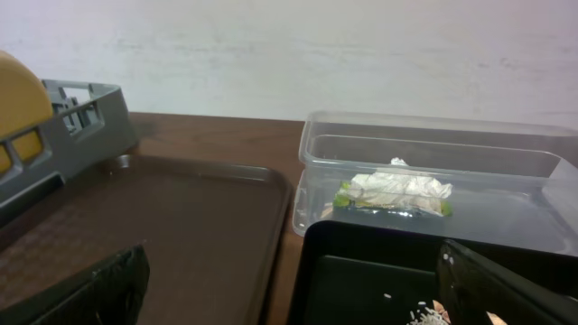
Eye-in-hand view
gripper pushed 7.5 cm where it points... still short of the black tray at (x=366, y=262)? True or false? true
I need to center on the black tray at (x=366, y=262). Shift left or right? right
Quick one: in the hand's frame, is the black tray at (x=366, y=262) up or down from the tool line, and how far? down by 14.9 cm
